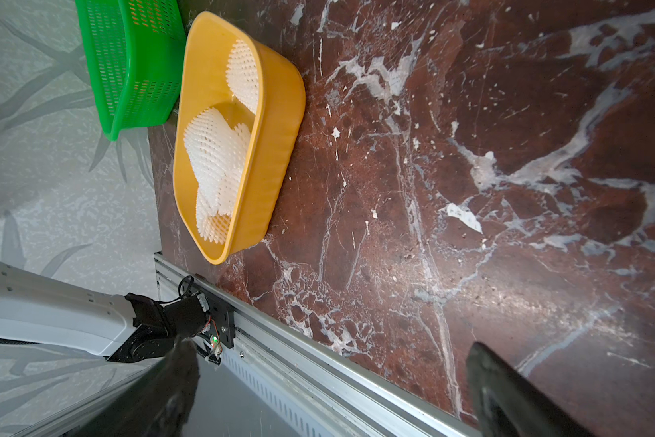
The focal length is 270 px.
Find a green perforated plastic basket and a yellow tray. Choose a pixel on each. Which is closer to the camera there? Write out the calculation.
Green perforated plastic basket: at (134, 36), depth ≈ 35.9 cm
Yellow tray: at (275, 123), depth ≈ 25.2 cm
Comparison: 25.2 < 35.9
Closer to the camera: yellow tray
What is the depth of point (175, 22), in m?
0.430
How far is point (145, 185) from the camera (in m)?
0.700
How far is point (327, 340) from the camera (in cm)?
30.3
